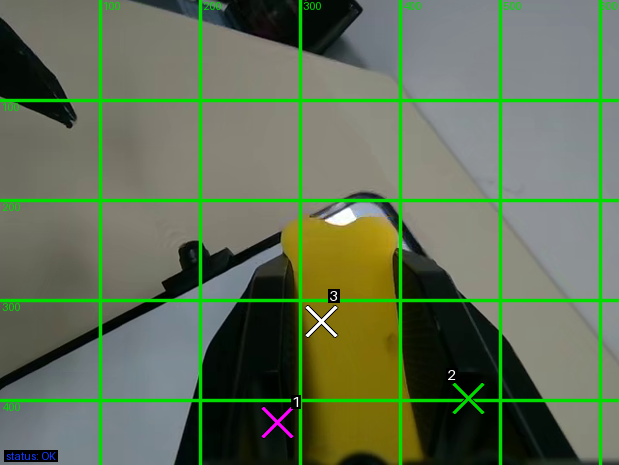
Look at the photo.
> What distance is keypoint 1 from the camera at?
6.4 cm
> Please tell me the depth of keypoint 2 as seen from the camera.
6.2 cm
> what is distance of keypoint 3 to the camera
8.8 cm
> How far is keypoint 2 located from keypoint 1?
3.2 cm
